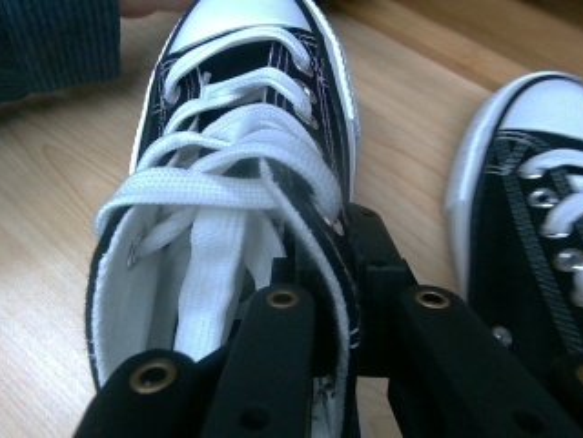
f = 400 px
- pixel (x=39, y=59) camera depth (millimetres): 178
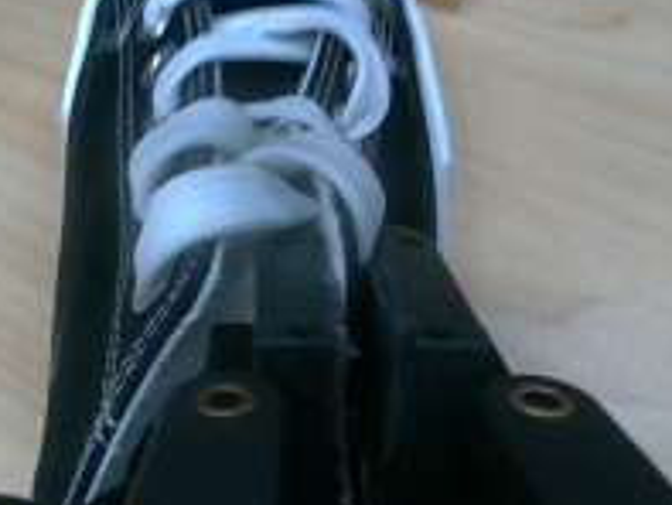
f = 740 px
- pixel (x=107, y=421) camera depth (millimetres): 96
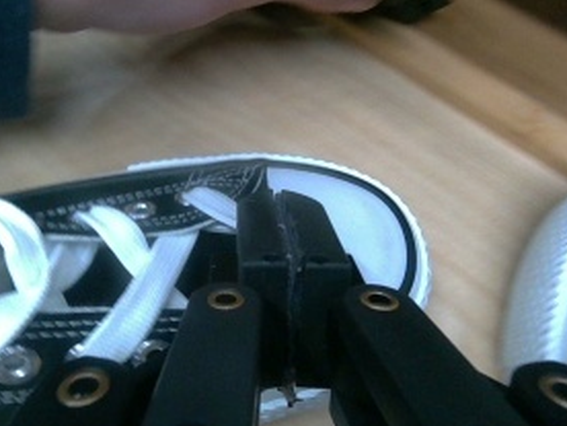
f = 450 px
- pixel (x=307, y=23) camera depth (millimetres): 233
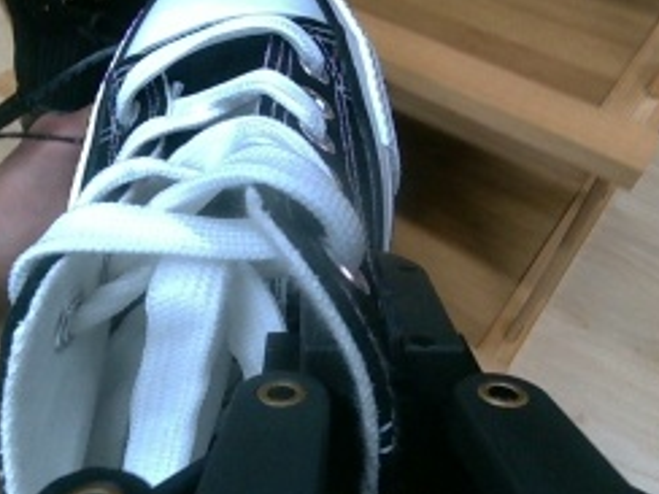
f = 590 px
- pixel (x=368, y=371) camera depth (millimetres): 82
